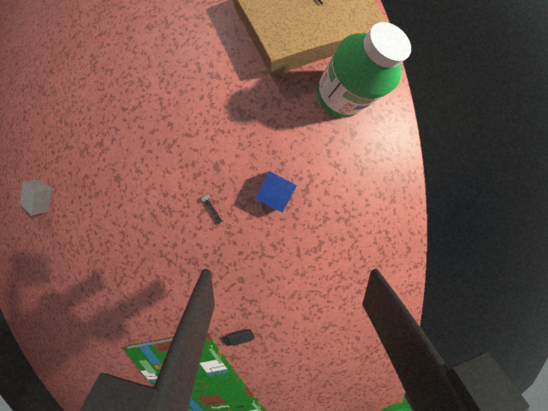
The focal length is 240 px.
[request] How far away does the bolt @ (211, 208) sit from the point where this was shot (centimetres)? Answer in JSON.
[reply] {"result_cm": 25}
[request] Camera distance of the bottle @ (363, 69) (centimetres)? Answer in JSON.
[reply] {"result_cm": 14}
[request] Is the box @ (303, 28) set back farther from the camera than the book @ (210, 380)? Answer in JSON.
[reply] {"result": false}
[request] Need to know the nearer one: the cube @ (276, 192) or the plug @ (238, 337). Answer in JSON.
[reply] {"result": "cube"}
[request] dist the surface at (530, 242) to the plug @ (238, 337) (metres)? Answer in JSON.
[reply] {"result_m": 2.48}
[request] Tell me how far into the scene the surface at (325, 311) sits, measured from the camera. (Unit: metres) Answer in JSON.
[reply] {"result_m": 0.27}
